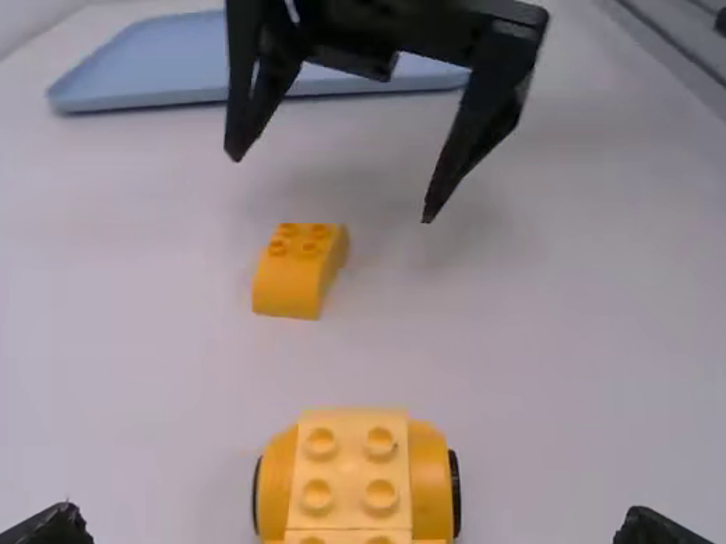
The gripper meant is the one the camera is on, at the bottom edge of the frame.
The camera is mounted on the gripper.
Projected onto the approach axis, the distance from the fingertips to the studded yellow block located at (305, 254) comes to 0.17 m.
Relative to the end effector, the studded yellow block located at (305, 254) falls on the left.
